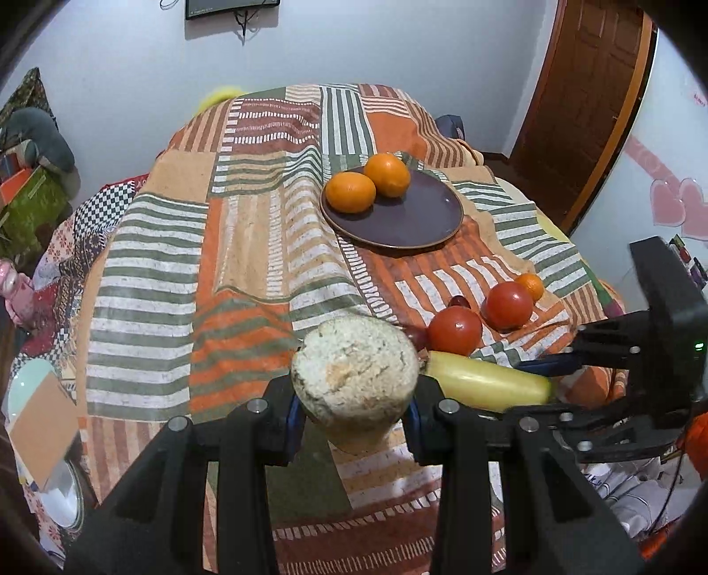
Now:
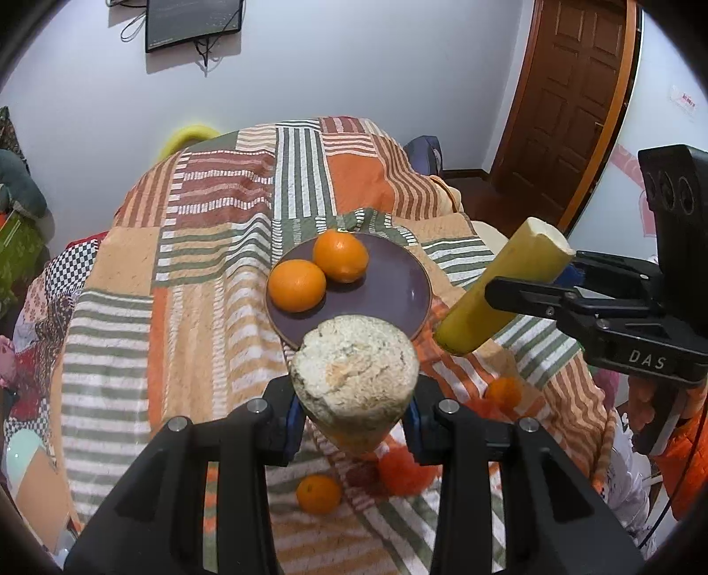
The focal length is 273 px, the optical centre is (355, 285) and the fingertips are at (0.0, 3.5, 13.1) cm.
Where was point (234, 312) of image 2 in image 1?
[294, 209]
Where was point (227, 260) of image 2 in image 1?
[284, 175]
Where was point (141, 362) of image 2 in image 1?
[195, 251]
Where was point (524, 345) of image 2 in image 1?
[543, 260]
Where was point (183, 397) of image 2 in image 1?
[238, 275]
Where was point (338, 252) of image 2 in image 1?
[387, 168]
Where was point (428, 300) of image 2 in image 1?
[460, 215]
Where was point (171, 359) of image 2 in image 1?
[227, 248]
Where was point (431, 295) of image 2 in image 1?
[462, 211]
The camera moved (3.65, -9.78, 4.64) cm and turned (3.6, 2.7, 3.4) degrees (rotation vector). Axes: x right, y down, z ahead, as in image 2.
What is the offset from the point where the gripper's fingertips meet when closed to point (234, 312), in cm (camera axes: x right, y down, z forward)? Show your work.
Match in image 1: (294, 209)
Lens distortion: too large to triangulate
Estimated depth ~ 27.3 cm
Right of the camera ~ -13.1 cm
Down from the camera ~ 3.0 cm
Offset = (right, down, depth) - fingertips = (-13.1, 3.0, 27.3) - (0.0, 3.5, 13.1) = (-13.1, -0.5, 14.2) cm
Between the fingers? no
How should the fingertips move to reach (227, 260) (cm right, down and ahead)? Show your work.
Match in image 1: (284, 175)
Lens distortion: too large to triangulate
Estimated depth ~ 32.7 cm
Right of the camera ~ -16.6 cm
Down from the camera ~ -3.3 cm
Offset = (right, down, depth) - fingertips = (-16.6, -3.3, 32.7) - (0.0, 3.5, 13.1) = (-16.6, -6.8, 19.6) cm
Between the fingers? no
